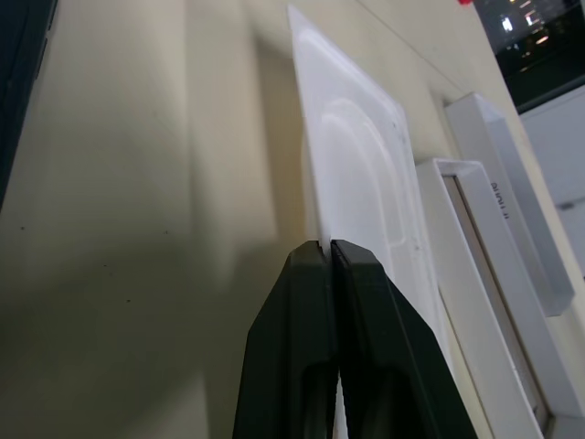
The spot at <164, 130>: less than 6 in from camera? yes
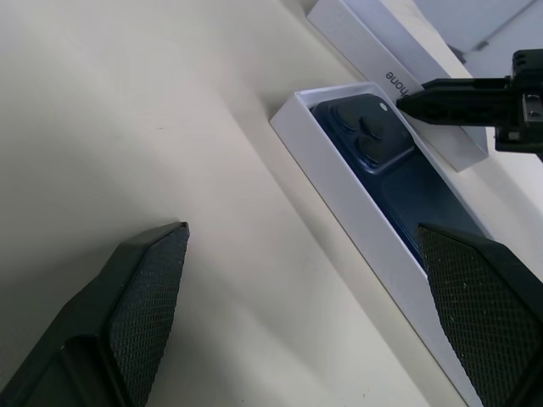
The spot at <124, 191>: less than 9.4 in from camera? yes
